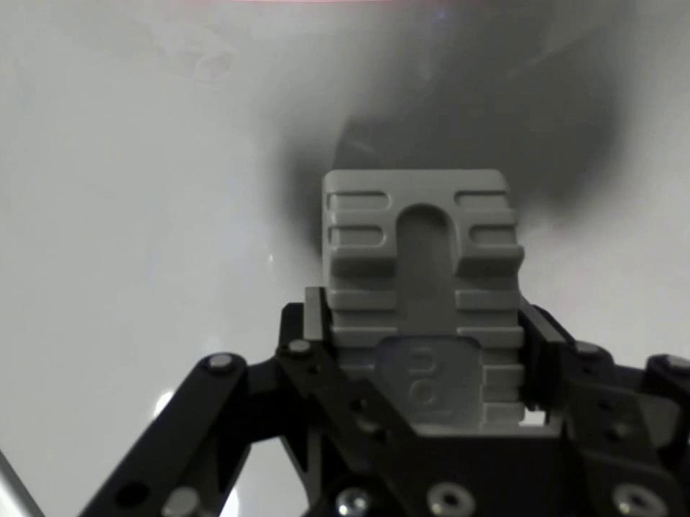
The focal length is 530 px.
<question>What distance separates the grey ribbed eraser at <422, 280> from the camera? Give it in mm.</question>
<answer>About 146 millimetres.</answer>
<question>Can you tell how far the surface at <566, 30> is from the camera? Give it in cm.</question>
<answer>About 19.9 centimetres.</answer>
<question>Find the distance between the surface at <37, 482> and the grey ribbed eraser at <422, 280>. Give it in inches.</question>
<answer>About 8.5 inches.</answer>
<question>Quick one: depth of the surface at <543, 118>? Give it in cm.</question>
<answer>About 20.6 centimetres.</answer>
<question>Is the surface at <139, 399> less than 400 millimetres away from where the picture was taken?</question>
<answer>Yes.</answer>
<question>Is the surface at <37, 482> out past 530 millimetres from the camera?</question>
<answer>No.</answer>
